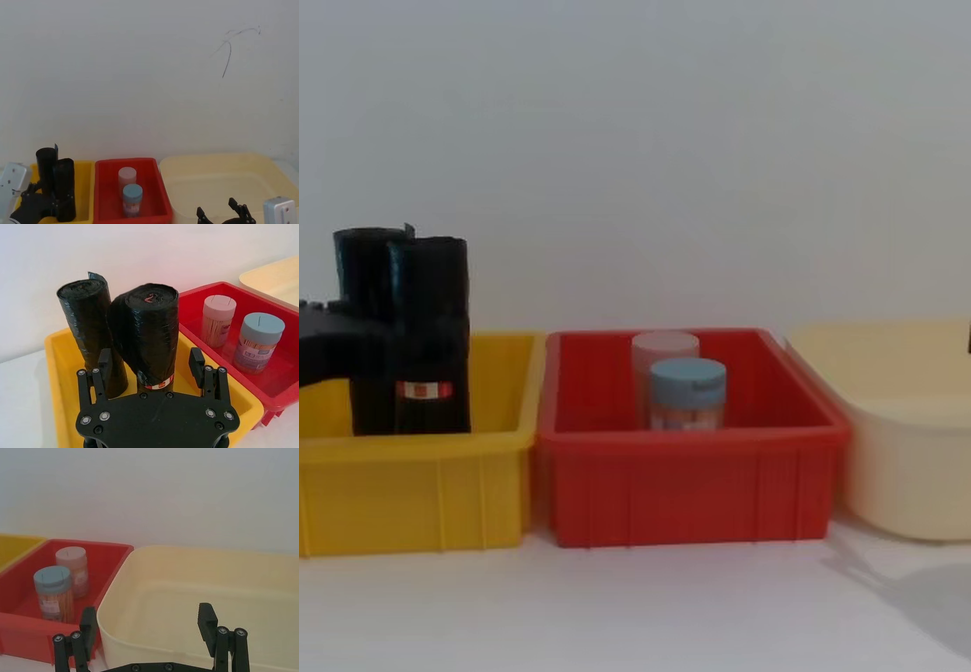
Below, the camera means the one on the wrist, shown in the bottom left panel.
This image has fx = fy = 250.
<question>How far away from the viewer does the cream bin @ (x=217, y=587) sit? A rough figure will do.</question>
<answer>About 18 inches</answer>
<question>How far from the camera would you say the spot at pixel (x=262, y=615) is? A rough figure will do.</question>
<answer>About 16 inches</answer>
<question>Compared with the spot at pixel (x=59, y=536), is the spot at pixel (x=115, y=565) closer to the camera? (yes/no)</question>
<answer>Yes</answer>
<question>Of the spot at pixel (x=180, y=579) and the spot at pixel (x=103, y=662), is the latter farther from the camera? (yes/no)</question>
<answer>No</answer>
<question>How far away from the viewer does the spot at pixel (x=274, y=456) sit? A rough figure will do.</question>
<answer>About 17 inches</answer>
